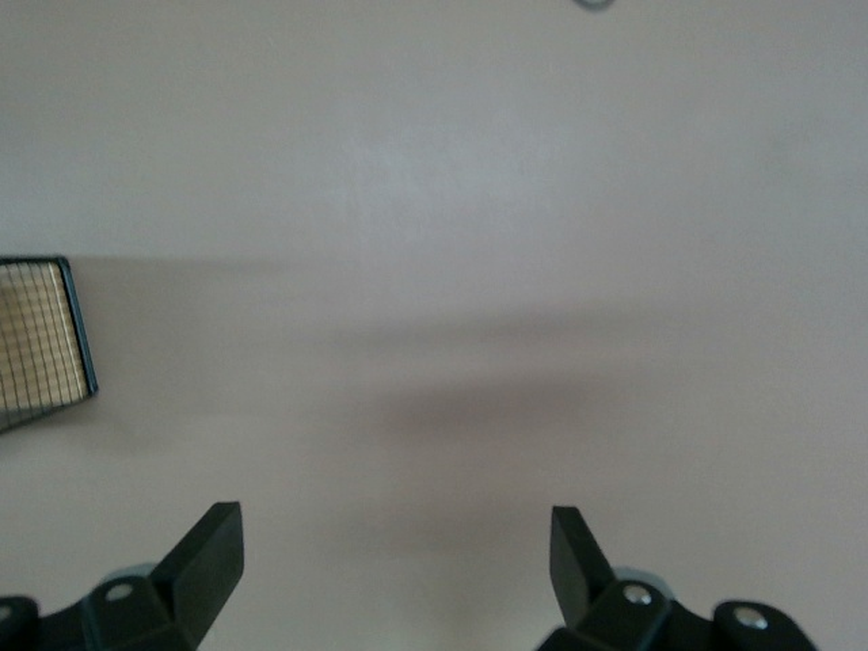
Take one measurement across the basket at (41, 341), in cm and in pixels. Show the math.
Physical size ≈ 16.5 cm
Edge pixels: (48, 257), (48, 412)
Size in the image = 412 − 257 = 155 px
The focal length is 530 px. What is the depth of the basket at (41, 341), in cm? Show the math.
Distance = focal length × physical size ÷ size in the image = 530 × 16.5 ÷ 155 = 56.4 cm
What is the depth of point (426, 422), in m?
0.582
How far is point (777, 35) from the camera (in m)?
0.506
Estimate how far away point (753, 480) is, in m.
0.582
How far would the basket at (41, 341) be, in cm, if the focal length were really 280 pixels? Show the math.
Distance = focal length × physical size ÷ size in the image = 280 × 16.5 ÷ 155 = 29.8 cm
